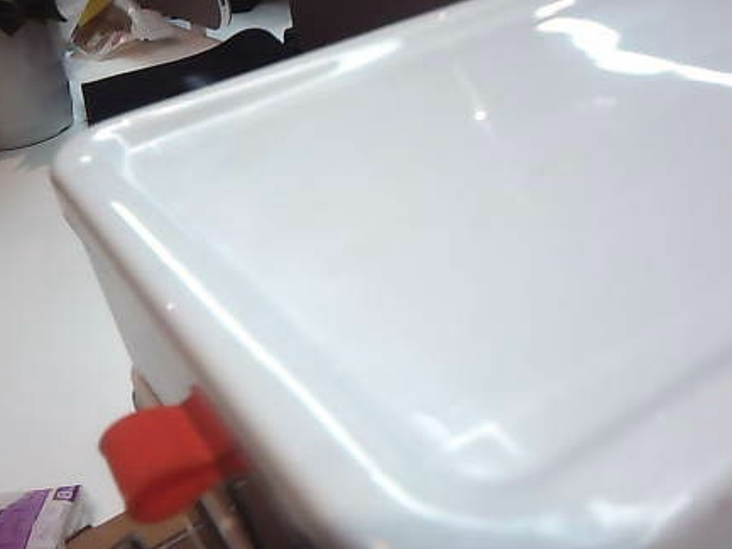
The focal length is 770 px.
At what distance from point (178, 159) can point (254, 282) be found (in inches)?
1.70

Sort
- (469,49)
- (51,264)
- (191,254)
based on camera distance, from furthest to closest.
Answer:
1. (51,264)
2. (469,49)
3. (191,254)

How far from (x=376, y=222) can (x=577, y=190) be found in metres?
0.030

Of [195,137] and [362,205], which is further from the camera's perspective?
[195,137]

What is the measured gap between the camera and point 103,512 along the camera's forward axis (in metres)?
0.392

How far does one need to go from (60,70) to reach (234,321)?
2.851 feet

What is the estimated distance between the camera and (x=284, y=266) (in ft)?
0.338

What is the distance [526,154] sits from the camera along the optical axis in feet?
0.407

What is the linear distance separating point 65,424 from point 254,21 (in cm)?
86.3

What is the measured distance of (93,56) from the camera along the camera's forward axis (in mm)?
1120

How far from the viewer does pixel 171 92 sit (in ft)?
2.843

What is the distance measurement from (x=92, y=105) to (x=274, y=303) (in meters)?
0.865

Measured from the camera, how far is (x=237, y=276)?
10.2 centimetres

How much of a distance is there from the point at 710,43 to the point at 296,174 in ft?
0.298

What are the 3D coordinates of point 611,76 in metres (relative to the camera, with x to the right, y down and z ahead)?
(0.045, -0.037, 0.147)

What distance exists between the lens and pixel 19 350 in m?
0.524

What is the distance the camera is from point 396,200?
0.115 meters

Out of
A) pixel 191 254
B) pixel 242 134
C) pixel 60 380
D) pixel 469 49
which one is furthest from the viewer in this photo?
pixel 60 380

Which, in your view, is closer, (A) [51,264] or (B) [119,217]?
(B) [119,217]

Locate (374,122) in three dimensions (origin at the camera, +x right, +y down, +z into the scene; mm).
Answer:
(1, -27, 139)

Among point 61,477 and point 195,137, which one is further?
point 61,477

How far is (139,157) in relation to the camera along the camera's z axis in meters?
0.135

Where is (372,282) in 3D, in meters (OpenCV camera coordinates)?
(0.001, 0.001, 0.098)
